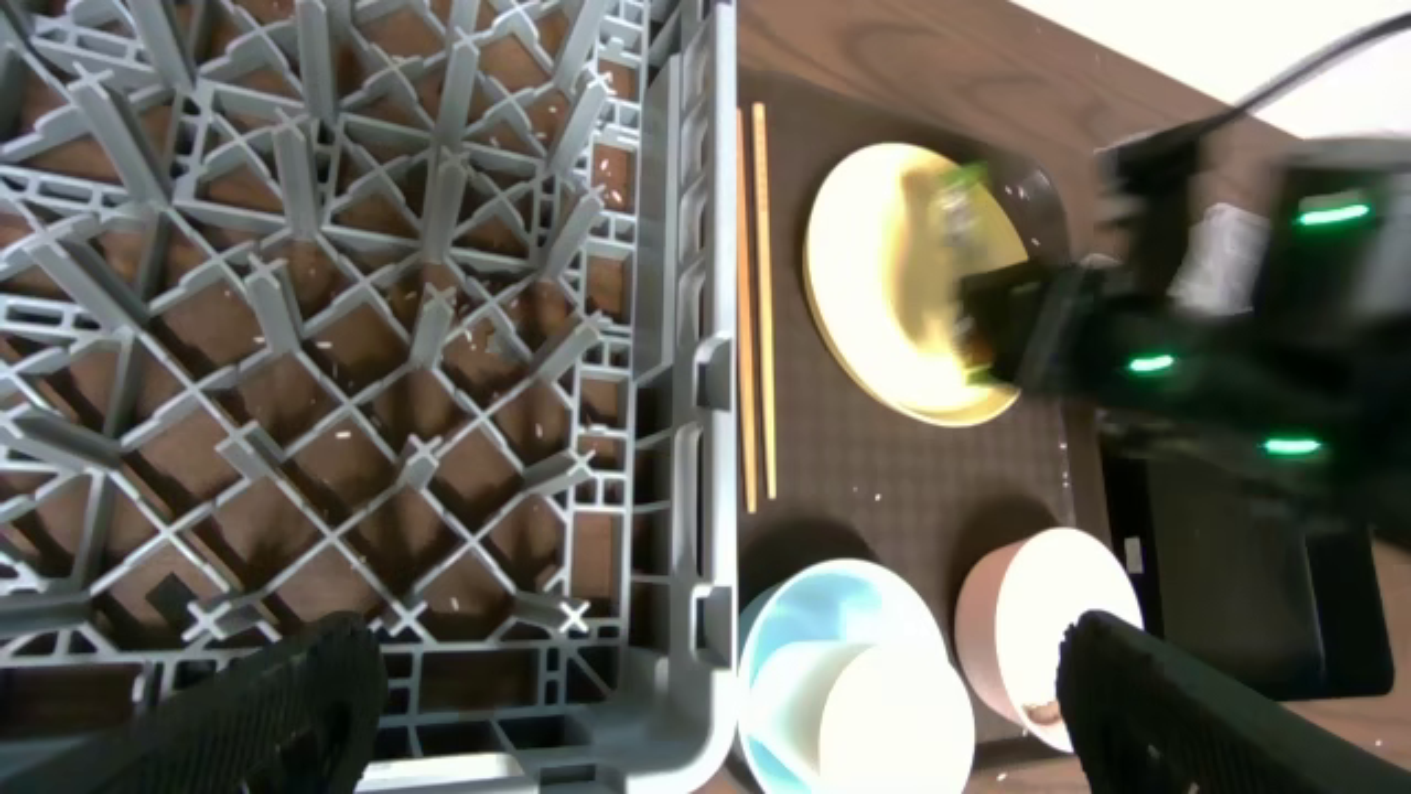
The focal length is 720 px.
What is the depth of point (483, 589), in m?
0.309
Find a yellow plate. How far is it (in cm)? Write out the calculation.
Position in the image: (878, 263)
Edges: (907, 414), (919, 147)
Span in the image = sqrt((919 - 907)^2 + (414 - 147)^2) = 267 px
True span: about 17.7 cm
Distance from the camera = focal length * true span / span in the image = 720 * 17.7 / 267 = 47.7 cm
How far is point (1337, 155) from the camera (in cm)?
23.6
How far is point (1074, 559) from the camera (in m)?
0.418
